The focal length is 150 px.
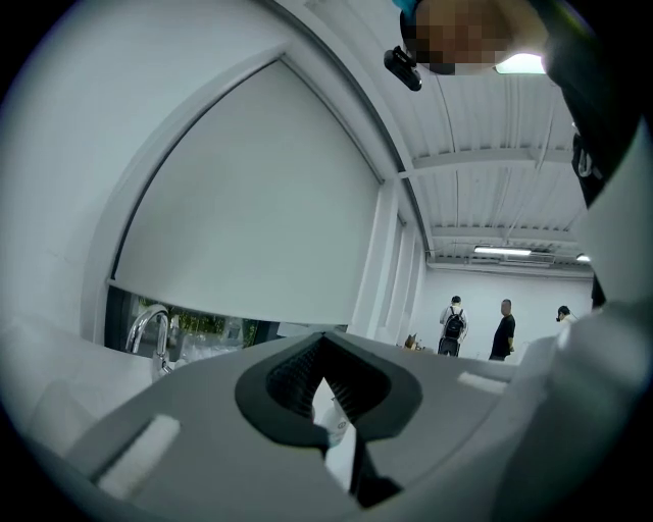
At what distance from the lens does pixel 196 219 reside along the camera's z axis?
0.48 metres

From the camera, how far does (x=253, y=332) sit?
0.87 m

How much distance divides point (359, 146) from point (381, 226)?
809 mm

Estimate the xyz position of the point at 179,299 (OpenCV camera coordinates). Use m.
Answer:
(-0.515, 0.152, 0.440)

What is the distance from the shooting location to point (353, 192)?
1.21 metres

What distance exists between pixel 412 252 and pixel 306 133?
6.911ft

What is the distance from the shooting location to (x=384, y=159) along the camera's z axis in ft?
4.46

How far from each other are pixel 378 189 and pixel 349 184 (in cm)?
59.8

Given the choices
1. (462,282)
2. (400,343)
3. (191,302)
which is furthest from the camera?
(462,282)

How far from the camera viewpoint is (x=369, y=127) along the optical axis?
3.537 feet

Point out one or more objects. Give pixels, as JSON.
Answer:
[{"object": "thin white tube", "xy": [329, 404]}]

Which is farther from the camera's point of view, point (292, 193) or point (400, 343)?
point (400, 343)

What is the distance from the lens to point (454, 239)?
2.61 meters

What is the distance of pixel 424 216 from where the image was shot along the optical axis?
214.3 cm

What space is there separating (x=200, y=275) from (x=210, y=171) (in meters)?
0.41

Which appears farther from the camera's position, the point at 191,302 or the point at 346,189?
the point at 346,189

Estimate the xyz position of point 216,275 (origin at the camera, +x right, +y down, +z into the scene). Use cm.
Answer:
(-40.8, 7.1, 54.5)

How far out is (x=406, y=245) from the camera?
2212 mm
